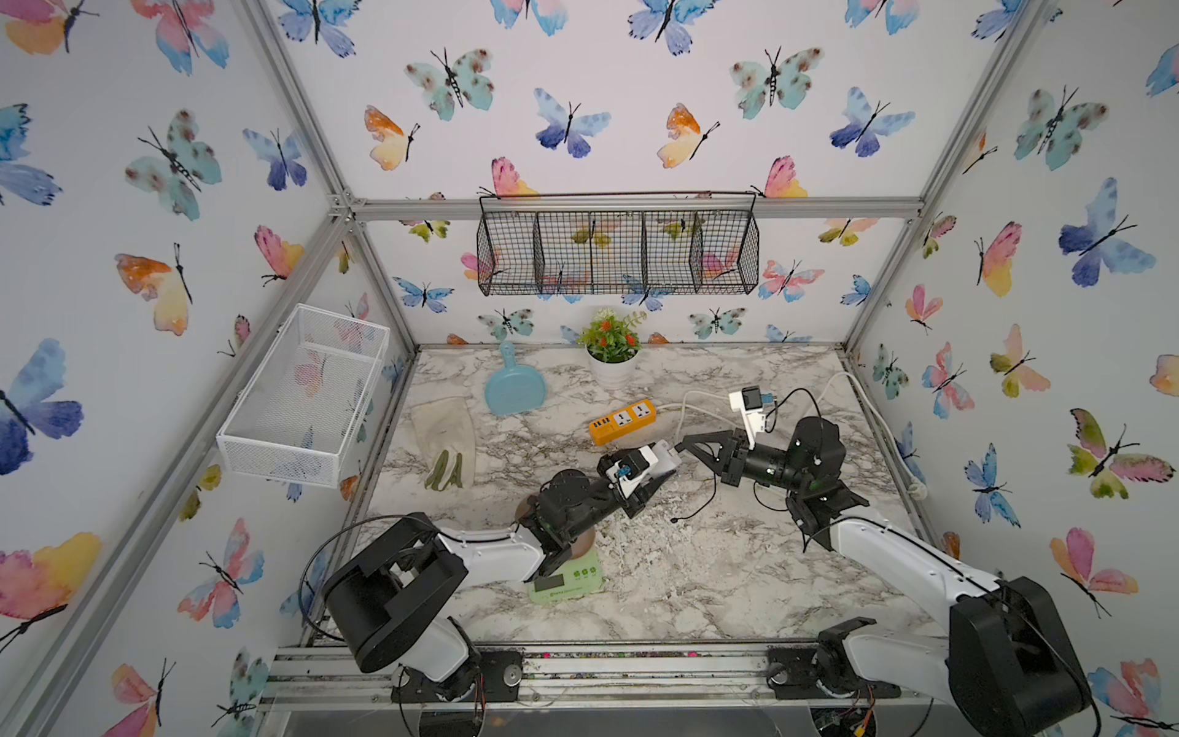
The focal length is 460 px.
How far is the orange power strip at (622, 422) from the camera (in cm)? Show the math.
Actual size ≈ 16.8 cm
Edge pixels: (589, 436), (656, 408)
Size in the image = √((656 - 589)² + (436 - 408)²) = 73 px
Distance = focal length × actual size / size in the image = 460 × 16.8 / 73 = 105.9 cm
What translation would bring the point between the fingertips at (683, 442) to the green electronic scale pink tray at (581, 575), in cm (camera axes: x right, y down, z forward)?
-17.1, 25.2, 8.8
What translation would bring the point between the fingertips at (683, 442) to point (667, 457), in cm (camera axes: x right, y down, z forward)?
-2.6, 2.5, 0.0
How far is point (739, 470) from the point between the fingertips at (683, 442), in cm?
10.5
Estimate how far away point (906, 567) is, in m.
0.506
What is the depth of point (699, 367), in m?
1.190
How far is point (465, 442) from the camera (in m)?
1.040
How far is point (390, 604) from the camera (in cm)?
44.2
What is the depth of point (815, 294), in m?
1.148
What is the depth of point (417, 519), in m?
0.480
